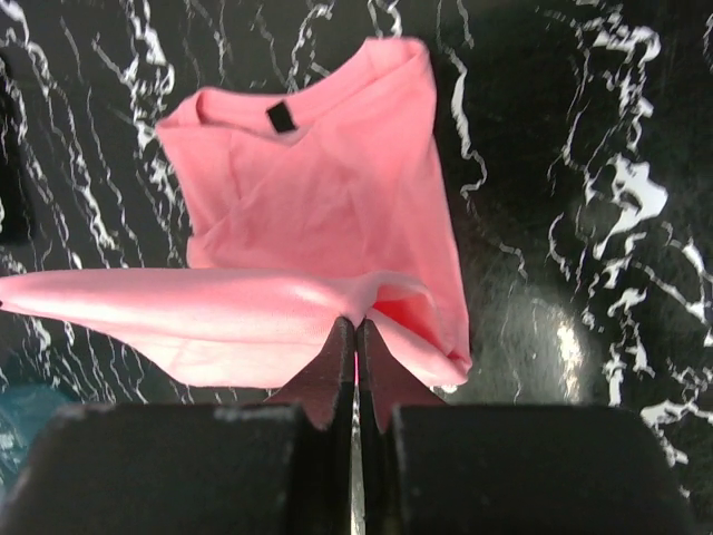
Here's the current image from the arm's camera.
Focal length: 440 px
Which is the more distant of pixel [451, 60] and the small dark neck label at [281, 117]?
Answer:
the small dark neck label at [281, 117]
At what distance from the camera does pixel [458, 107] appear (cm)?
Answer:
about 26.8 centimetres
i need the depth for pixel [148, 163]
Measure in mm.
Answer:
about 375 millimetres
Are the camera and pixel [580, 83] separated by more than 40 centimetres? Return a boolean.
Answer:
false
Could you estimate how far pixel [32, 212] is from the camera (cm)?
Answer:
about 45.5 centimetres
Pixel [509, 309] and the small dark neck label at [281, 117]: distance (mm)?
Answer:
about 207 millimetres
